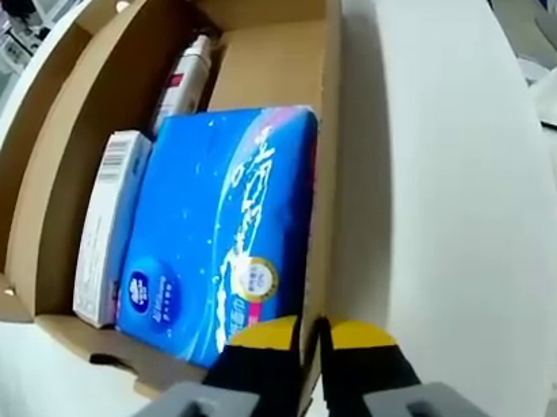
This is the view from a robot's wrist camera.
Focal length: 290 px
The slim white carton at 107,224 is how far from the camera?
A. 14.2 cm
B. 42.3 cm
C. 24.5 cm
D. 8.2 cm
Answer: A
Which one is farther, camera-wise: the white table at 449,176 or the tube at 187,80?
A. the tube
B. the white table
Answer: A
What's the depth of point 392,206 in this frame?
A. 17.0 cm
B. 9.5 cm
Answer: A
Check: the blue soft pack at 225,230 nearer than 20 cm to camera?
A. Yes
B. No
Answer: A
